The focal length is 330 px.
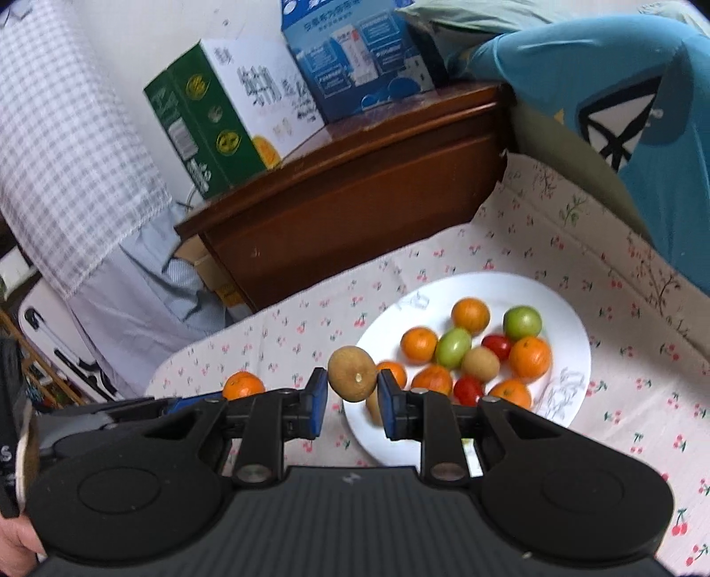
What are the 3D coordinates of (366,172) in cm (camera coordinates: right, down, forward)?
(2.0, -15.5, 38.7)

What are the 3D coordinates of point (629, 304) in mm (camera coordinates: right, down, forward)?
(221, 5, 192)

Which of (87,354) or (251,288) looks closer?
(251,288)

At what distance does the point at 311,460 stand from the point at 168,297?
0.534 meters

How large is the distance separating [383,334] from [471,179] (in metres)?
0.235

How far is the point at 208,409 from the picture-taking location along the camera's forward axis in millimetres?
83

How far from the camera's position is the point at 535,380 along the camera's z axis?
0.204 meters

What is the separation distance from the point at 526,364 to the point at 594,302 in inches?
3.99

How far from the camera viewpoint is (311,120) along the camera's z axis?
0.548 metres

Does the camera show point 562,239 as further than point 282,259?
No

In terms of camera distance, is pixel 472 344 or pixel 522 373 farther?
pixel 472 344

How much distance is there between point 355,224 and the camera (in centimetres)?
43.5

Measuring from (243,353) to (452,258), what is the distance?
0.282 m

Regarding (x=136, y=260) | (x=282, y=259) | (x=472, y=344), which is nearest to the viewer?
(x=472, y=344)

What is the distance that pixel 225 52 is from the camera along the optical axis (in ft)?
1.037

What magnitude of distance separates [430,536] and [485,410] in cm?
5.0

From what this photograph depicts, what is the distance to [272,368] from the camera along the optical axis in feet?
1.170

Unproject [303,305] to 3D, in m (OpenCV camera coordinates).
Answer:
(-0.061, 0.008, 0.423)

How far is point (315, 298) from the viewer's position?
1.389ft

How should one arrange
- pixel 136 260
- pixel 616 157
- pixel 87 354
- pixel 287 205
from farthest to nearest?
pixel 87 354
pixel 136 260
pixel 287 205
pixel 616 157

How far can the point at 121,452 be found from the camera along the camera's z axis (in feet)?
0.175

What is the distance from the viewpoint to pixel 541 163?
0.927ft

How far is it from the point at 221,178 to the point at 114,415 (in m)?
0.324
